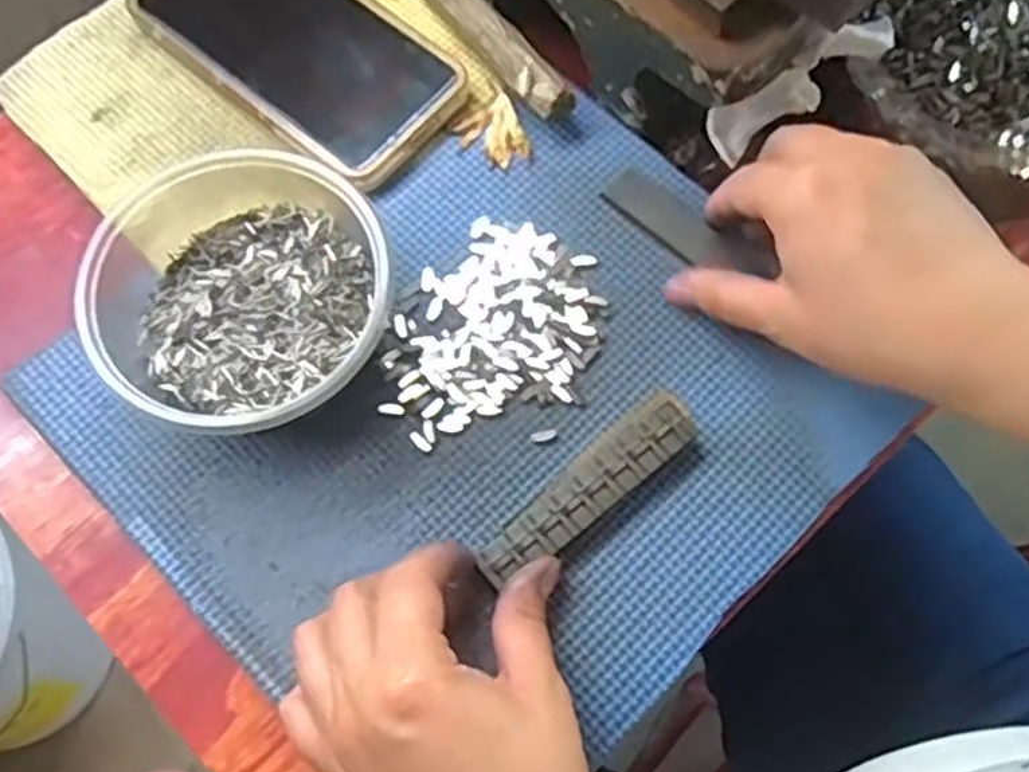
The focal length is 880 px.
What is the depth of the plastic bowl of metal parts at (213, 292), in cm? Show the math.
Opposite edges: (73, 296), (391, 296)
Physical size ~ 12.6 cm
Size in pixels = 391 - 73 = 318 px
Distance = focal length * physical size / size in pixels = 880 * 12.6 / 318 = 34.9 cm
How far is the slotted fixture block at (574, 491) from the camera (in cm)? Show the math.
Opposite edges: (483, 577), (686, 408)
Physical size ~ 10.2 cm
Size in pixels = sqrt((686 - 483)**2 + (577 - 408)**2) = 264 px
Distance = focal length * physical size / size in pixels = 880 * 10.2 / 264 = 34.0 cm
